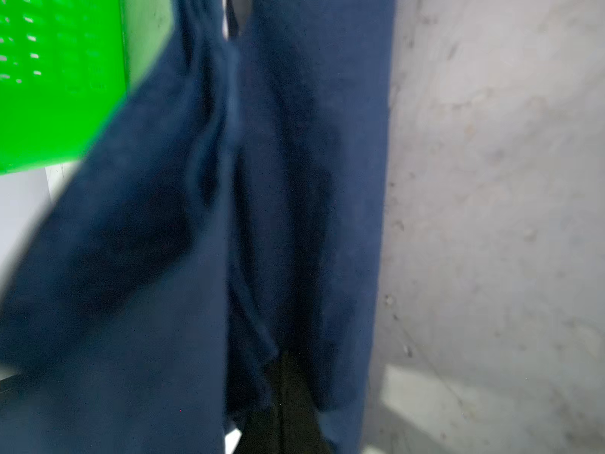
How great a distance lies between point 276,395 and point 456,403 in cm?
4.6

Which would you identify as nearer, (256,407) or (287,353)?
(256,407)

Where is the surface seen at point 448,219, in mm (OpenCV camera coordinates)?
(34, -2, 63)

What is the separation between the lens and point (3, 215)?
42.8 centimetres

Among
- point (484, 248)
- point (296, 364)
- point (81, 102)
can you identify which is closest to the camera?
point (484, 248)

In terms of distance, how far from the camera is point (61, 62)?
0.383 feet

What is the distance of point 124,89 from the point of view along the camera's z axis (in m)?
0.146

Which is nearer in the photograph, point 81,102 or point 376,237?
point 376,237

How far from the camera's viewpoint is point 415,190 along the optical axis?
0.216ft

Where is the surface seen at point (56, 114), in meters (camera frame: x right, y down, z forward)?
(-0.131, -0.056, 0.121)

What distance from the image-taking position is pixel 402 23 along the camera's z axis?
0.200 ft

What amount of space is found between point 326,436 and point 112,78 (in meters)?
0.197

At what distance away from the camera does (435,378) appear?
0.234 feet

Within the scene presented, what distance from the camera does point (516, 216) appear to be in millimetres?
57

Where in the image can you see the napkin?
(194, 235)

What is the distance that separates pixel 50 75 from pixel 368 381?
191mm

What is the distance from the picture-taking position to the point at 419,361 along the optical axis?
0.073 m
